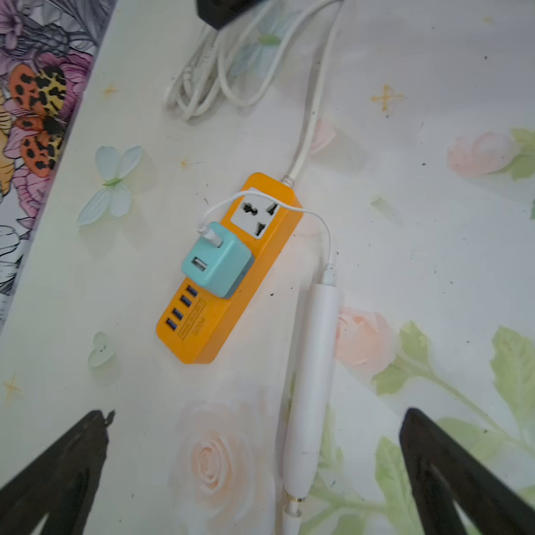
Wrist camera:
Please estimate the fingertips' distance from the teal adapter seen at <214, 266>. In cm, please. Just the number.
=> 12.3
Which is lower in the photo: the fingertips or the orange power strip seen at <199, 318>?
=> The fingertips
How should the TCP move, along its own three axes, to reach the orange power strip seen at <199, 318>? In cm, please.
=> 4.8 left; 6.5 down; 13.9 forward
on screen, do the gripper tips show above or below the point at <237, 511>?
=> Above
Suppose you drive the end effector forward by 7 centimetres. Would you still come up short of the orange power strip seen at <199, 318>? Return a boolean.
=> True
